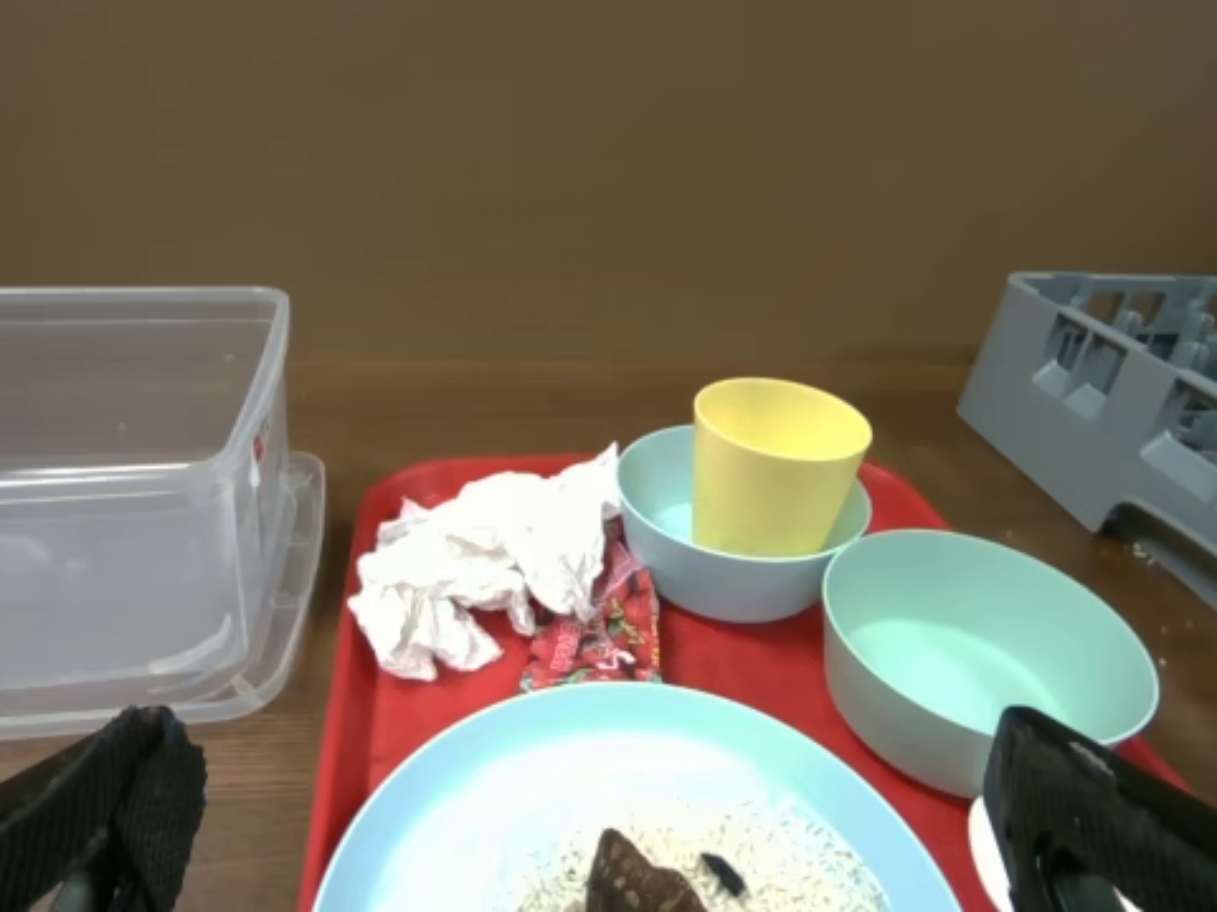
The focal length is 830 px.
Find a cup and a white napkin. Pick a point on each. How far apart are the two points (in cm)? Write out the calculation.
Cup: pixel (782, 502), depth ≈ 34.0 cm
White napkin: pixel (505, 545), depth ≈ 36.4 cm
Gap in the image plane ≈ 11.8 cm
Depth gap = 36.4 - 34.0 = 2.4 cm
Distance = sqrt(gap in the image plane^2 + depth gap^2) = sqrt(11.8^2 + 2.4^2) = 12.0 cm
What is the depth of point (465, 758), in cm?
27.9
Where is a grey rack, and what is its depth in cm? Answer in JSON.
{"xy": [1187, 396], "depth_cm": 41.7}
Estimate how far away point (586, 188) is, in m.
0.573
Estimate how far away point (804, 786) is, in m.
0.277
